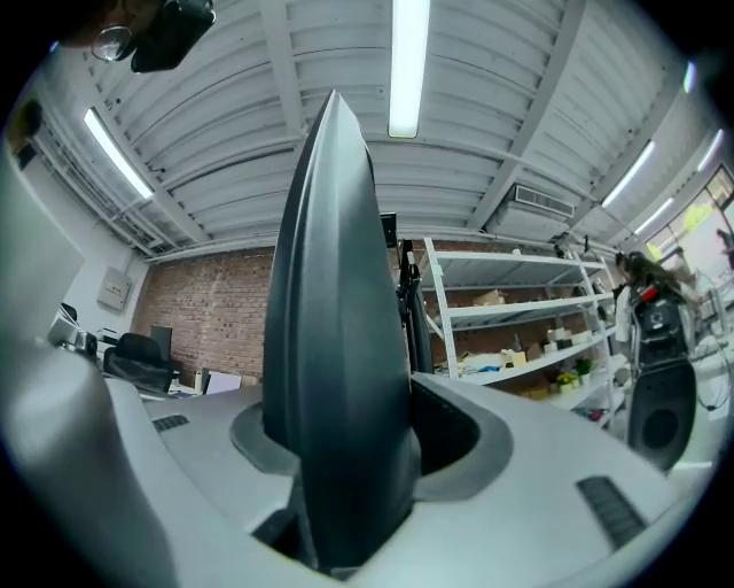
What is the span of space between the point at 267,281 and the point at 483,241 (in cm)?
275.8

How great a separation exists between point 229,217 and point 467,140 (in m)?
2.887

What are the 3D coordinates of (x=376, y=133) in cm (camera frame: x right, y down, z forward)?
(7.0, -122.8, 107.9)

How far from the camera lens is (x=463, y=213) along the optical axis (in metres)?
2.046

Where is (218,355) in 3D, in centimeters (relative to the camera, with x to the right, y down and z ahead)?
(-162.7, 70.7, 147.1)

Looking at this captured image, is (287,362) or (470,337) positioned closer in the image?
(287,362)

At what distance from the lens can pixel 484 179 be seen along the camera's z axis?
1563 mm

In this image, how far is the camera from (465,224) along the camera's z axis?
2.233 meters

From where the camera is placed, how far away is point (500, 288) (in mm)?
1718

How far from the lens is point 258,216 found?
1.982m

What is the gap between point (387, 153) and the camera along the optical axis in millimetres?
1393

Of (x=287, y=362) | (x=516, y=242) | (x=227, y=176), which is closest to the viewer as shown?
(x=287, y=362)

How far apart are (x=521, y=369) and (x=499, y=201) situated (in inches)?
71.57

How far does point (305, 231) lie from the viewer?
0.228 feet

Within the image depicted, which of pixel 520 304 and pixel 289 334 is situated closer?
pixel 289 334

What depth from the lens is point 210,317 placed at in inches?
64.30

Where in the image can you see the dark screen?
[334, 287]

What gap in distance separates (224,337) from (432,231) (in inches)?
105.82
